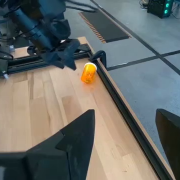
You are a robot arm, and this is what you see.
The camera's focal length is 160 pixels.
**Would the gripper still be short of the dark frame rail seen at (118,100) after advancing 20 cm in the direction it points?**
yep

